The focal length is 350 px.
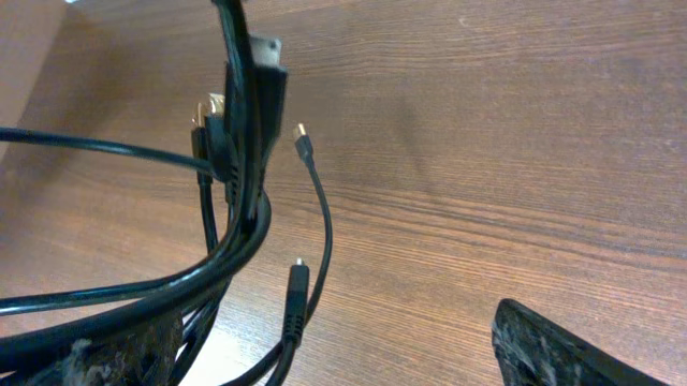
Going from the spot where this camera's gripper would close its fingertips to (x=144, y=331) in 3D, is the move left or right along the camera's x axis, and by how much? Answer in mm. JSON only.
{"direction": "left", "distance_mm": 43}

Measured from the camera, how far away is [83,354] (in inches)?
2.46

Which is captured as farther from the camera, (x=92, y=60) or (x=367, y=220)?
(x=92, y=60)

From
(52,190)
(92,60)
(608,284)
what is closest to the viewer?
(608,284)

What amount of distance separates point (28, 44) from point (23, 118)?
0.17 meters

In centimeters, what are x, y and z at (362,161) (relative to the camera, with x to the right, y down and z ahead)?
(2.2, -3.1, 36.0)

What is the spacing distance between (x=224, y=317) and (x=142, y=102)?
0.40 meters

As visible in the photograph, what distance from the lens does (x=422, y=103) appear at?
1.147ft

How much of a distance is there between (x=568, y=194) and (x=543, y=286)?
0.246 feet

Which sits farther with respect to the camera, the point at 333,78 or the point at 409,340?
the point at 333,78

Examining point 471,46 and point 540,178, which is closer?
point 540,178

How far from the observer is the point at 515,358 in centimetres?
8.4

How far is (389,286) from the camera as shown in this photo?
312mm

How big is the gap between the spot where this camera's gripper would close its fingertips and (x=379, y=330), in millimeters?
230

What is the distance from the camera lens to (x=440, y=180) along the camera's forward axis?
0.32m

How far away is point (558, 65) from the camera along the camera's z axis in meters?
0.30

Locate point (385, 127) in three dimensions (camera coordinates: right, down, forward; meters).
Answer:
(0.047, -0.066, 0.359)

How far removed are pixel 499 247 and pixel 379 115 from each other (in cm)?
17.5

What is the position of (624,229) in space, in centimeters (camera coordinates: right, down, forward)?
(20.6, 2.8, 25.1)

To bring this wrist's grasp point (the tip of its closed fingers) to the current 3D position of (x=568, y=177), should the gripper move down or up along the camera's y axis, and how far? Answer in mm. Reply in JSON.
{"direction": "up", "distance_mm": 46}

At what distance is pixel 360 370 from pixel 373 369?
12 mm

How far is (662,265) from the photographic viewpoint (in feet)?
0.78

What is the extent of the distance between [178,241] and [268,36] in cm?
29.9

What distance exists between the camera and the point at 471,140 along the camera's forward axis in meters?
0.32

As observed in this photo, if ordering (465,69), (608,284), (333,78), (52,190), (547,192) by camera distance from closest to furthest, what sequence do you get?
(608,284) → (547,192) → (465,69) → (333,78) → (52,190)

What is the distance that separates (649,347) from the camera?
0.23m

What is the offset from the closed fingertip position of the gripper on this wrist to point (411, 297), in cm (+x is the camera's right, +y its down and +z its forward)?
(6.2, 5.7, 20.6)
